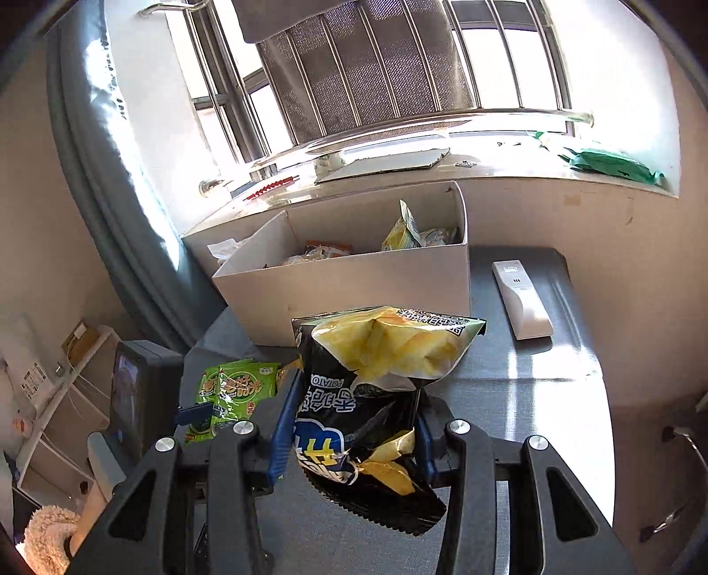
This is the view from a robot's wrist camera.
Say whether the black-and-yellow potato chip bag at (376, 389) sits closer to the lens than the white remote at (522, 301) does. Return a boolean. True
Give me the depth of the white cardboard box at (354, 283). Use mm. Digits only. 251
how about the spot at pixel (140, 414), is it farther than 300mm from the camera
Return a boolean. False
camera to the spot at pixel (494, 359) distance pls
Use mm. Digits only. 244
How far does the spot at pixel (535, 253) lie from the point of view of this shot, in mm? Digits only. 355
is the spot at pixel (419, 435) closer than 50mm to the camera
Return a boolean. False
